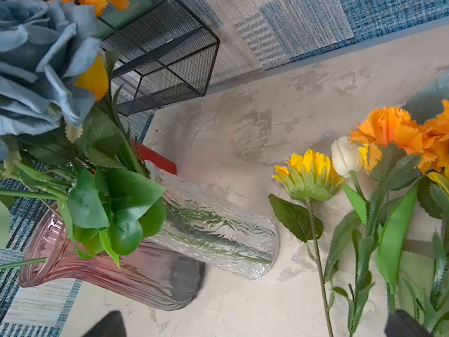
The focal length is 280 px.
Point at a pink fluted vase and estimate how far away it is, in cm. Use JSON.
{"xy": [157, 276], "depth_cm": 39.3}
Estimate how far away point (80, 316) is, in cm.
63.7
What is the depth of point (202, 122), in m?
0.65
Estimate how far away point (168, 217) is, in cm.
27.3
